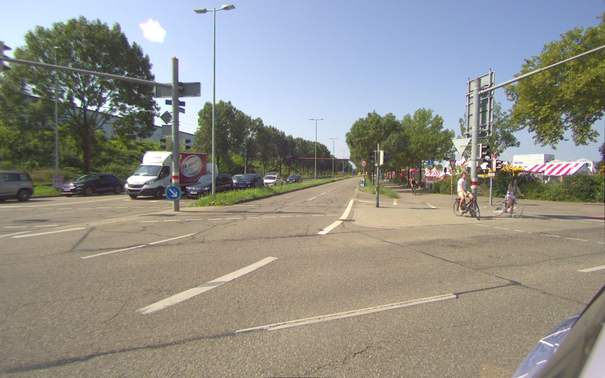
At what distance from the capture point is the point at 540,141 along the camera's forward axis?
26755 mm

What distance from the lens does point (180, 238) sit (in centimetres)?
782

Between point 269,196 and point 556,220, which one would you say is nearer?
point 556,220

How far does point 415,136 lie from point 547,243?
97.1 feet

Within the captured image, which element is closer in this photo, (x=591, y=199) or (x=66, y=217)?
(x=66, y=217)

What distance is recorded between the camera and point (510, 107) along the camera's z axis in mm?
27603

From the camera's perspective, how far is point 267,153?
208 feet

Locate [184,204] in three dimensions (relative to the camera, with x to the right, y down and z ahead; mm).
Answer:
(-5975, 961, 16364)

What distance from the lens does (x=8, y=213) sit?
11.6 metres

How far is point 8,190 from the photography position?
16.5 m

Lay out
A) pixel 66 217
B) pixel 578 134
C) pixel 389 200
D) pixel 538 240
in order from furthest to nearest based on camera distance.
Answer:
pixel 578 134 → pixel 389 200 → pixel 66 217 → pixel 538 240

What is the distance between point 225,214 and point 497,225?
993 cm

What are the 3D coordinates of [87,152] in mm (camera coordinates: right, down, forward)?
(-17627, -2634, 26073)

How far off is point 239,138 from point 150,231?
44.9 metres

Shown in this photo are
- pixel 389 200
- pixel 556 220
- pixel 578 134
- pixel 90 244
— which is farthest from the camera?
pixel 578 134

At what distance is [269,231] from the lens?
895cm

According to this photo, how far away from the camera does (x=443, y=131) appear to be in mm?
35592

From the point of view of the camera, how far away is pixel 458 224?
1071 cm

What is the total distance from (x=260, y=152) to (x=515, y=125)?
47439 millimetres

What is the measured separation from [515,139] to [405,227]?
75.0 feet

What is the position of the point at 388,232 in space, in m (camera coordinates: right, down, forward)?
(2.58, 1.31, 9.01)

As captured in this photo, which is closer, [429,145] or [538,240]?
[538,240]

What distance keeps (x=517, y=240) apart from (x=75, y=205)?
1731cm
